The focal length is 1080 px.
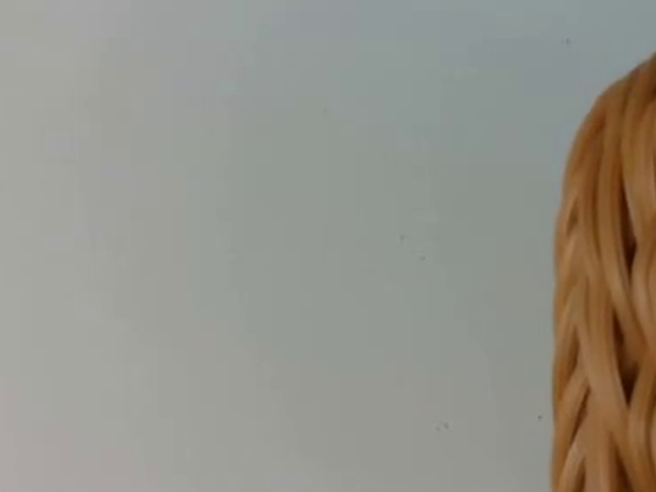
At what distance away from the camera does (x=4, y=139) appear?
31.4 cm

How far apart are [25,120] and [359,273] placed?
0.11 m

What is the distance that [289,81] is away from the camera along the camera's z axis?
1.099ft

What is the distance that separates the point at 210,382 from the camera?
325 mm

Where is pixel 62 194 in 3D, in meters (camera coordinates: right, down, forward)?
(-0.076, -0.015, 0.317)

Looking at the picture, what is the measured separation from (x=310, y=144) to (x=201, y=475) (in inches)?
4.17

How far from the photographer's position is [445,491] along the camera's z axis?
0.34 metres

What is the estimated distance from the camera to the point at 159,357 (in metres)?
0.32

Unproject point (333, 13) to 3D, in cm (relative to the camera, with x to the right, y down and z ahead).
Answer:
(0.2, -7.2, 34.0)

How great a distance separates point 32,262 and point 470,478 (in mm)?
151

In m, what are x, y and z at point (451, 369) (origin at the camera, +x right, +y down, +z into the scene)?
(0.040, 0.040, 0.344)

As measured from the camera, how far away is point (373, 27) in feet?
1.12

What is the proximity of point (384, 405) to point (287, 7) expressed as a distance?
5.00 inches

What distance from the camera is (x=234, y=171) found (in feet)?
1.08

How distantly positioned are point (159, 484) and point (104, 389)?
32 mm

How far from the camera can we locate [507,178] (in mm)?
352

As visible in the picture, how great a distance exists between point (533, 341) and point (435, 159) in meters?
0.07

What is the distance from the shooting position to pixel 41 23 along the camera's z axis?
1.041 ft
